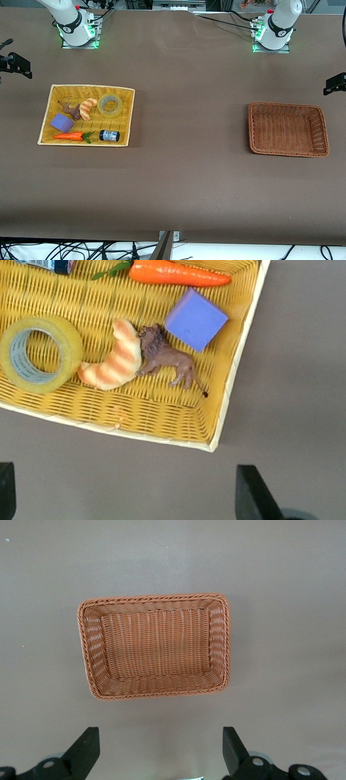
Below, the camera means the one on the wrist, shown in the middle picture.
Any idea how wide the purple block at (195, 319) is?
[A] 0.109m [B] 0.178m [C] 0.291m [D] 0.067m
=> D
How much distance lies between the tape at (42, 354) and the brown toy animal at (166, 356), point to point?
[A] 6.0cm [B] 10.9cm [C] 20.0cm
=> C
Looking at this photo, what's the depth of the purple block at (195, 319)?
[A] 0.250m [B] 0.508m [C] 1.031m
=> B
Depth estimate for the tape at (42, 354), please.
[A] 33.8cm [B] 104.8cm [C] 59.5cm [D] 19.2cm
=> C
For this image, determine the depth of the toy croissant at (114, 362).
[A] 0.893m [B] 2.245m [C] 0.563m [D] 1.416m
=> C
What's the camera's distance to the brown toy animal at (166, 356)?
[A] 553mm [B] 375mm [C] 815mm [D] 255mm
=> A
